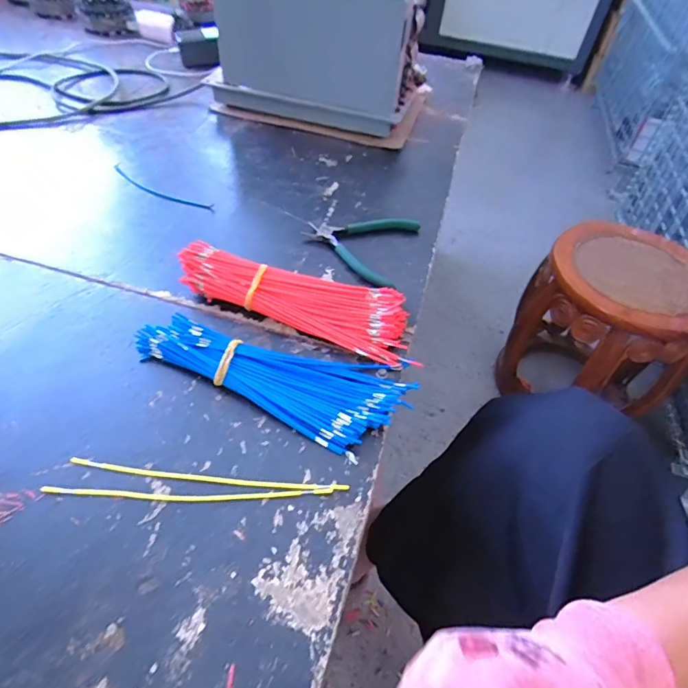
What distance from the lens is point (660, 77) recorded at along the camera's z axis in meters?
1.510

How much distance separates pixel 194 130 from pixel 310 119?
19.6cm

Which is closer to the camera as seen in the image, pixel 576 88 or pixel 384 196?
pixel 384 196

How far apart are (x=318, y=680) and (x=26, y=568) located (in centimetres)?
22.2

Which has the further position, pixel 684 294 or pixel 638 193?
pixel 638 193

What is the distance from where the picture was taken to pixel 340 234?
59.7cm

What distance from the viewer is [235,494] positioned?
374mm

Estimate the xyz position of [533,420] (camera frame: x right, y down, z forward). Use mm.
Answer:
(190, 77, 463)

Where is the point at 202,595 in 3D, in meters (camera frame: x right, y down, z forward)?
(-0.100, 0.178, 0.327)

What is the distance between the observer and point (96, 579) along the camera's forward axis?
0.331m

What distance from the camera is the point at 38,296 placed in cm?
49.4

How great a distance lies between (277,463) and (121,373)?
0.179 m

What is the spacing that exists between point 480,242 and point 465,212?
117 mm

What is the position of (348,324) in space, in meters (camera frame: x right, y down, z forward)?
(0.005, -0.020, 0.479)

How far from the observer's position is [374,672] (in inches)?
30.10

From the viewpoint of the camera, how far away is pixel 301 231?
604 millimetres

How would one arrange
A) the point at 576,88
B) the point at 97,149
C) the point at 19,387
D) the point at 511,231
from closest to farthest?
the point at 19,387 → the point at 97,149 → the point at 511,231 → the point at 576,88

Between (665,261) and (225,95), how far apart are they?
879mm

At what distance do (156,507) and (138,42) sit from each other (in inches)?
41.05

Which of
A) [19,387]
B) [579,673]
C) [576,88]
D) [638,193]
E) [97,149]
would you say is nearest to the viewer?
[579,673]

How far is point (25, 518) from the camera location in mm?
353

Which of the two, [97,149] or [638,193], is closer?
[97,149]

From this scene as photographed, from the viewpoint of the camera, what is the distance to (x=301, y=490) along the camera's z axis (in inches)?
14.90
